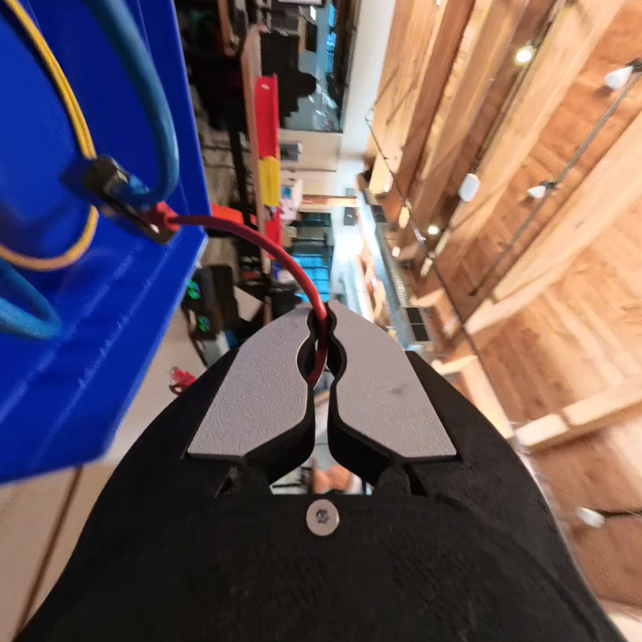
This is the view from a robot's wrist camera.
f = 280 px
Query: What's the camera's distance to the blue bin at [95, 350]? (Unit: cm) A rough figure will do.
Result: 17 cm
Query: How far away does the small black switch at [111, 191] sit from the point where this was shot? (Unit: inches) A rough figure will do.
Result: 6 in
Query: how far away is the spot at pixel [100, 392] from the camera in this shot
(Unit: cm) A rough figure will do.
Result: 15 cm
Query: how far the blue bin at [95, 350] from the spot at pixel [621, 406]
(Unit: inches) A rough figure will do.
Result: 107 in
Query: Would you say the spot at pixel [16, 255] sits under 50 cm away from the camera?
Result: Yes
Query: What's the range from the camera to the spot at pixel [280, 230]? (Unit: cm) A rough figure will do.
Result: 204 cm
